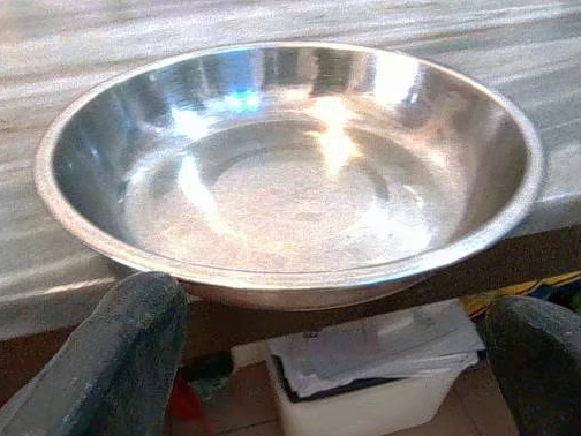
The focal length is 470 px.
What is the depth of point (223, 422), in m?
0.90
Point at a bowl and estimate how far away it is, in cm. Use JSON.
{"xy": [292, 172], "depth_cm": 19.2}
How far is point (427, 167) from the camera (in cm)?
19.0
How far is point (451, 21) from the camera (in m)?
0.32
